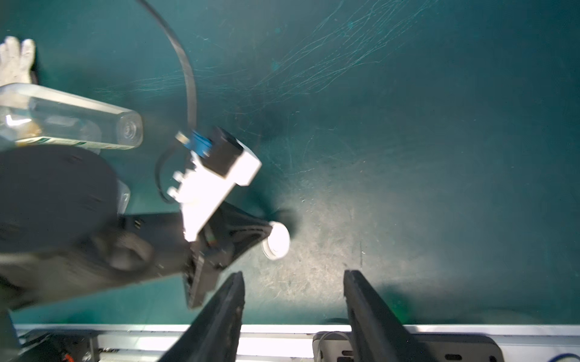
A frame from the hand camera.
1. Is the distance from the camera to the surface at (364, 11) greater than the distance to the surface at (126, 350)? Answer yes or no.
No
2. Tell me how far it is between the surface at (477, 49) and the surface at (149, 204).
497 mm
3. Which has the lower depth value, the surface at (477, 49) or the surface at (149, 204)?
The surface at (477, 49)
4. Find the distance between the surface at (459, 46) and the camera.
229 mm
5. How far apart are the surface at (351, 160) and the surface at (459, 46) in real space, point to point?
166 mm
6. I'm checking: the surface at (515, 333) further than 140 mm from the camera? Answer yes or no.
Yes
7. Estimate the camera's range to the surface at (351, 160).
258 mm
